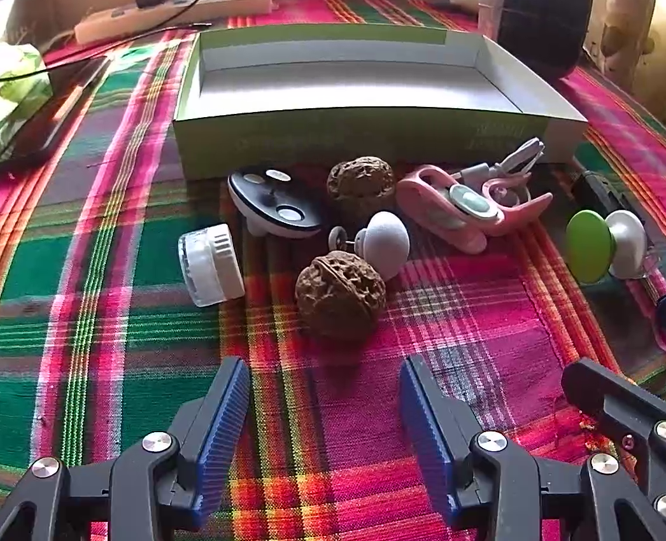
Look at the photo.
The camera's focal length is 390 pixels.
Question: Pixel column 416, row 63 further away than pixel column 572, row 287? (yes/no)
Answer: yes

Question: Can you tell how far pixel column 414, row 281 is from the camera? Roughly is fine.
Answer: 15 cm

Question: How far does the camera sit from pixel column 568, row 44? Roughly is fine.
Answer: 29 cm

